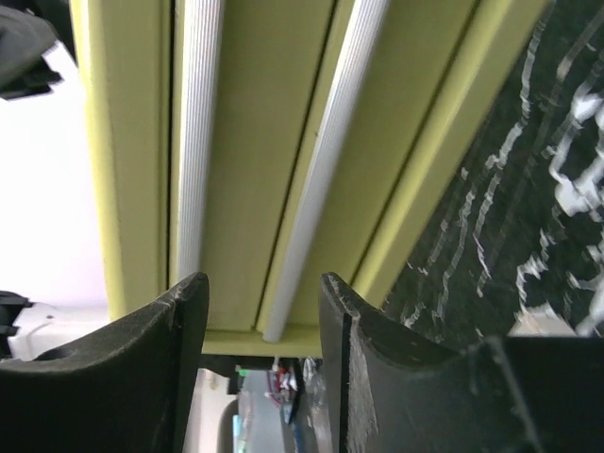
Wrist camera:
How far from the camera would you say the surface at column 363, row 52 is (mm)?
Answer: about 168 mm
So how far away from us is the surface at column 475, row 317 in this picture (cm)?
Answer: about 18.7 cm
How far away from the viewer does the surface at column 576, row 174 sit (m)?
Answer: about 0.144 m
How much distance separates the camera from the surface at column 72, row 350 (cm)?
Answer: about 7.4 cm
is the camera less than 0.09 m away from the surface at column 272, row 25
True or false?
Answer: false
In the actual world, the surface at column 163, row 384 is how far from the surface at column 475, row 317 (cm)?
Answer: about 14.7 cm
